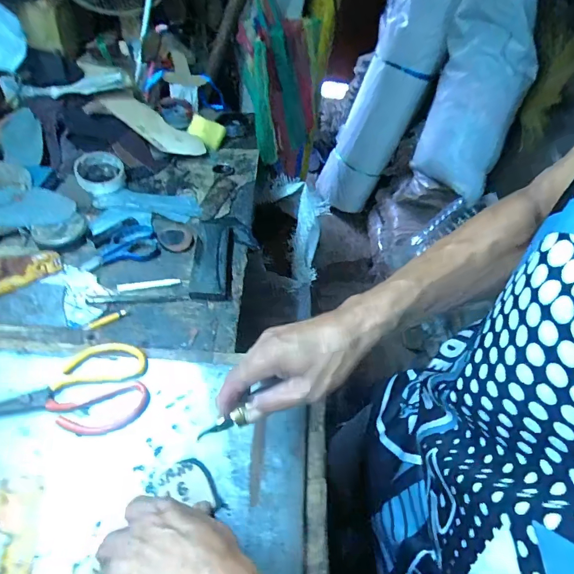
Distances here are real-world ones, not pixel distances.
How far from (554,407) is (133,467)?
14.09 inches

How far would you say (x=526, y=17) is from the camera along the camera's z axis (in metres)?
1.360

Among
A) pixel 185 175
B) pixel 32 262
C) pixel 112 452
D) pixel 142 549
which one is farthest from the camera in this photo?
pixel 185 175

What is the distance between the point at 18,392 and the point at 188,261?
0.893ft

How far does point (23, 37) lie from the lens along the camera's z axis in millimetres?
806

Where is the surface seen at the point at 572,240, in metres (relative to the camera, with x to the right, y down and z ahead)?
(0.143, -0.023, 0.195)

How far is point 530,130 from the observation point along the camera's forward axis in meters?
1.542

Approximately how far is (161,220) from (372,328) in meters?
0.461

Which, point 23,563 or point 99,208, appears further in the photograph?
point 99,208

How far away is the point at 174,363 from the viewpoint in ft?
1.468

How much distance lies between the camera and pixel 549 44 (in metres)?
1.496

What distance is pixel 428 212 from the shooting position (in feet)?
5.613

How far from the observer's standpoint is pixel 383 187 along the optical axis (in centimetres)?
203.6

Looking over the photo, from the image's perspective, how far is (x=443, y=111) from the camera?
156.5cm

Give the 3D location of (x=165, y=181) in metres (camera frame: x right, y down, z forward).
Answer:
(-0.240, -0.210, 0.773)

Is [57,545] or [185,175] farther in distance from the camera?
[185,175]

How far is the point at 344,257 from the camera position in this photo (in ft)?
6.078

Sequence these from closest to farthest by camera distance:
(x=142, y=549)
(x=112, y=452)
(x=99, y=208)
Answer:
(x=142, y=549), (x=112, y=452), (x=99, y=208)

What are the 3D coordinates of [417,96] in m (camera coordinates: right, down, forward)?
(0.614, -0.894, 1.828)

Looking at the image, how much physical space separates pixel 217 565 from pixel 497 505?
169mm

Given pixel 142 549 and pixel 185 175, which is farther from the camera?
pixel 185 175

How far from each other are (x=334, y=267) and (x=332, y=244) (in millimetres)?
117

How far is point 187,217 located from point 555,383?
2.042 feet
